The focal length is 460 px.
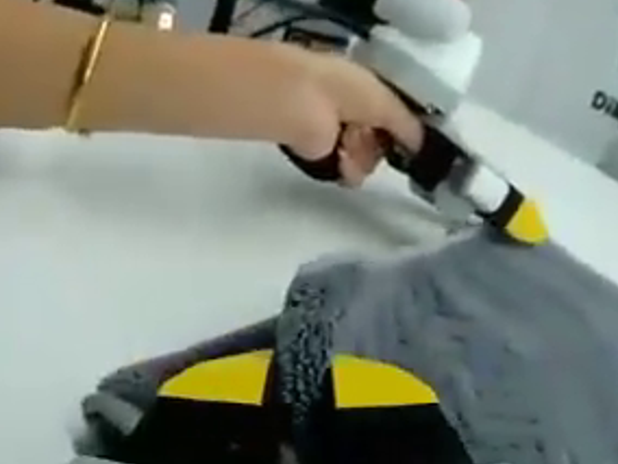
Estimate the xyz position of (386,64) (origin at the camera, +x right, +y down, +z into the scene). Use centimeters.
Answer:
(5.1, -10.7, 27.8)

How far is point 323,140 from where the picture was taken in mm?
259

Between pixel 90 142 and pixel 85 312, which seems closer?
pixel 85 312

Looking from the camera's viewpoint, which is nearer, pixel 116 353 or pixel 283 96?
pixel 116 353

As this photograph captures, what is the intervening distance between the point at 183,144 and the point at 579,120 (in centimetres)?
272.0

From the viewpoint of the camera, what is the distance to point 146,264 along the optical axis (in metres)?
0.20

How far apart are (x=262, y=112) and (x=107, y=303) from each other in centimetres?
12.7

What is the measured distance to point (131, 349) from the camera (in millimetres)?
158

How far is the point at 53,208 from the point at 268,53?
14.1cm

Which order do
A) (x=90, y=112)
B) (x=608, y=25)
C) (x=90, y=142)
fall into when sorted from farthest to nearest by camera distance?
(x=608, y=25) → (x=90, y=142) → (x=90, y=112)

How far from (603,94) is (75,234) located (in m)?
2.84

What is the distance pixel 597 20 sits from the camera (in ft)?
6.97

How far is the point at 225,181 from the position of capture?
0.29 m

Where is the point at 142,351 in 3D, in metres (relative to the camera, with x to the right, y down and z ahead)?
(-0.061, 0.047, 0.160)

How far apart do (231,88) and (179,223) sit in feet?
0.25

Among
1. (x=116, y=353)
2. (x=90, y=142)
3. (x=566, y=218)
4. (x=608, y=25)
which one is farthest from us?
(x=608, y=25)

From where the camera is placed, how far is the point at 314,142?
25.8cm

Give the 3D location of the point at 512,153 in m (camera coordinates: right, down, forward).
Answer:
(0.345, -0.119, 0.710)

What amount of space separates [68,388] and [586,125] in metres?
2.87

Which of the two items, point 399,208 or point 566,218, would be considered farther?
point 566,218

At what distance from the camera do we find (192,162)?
30.1 cm

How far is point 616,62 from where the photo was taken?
210.1 centimetres

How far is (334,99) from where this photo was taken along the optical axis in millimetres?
251
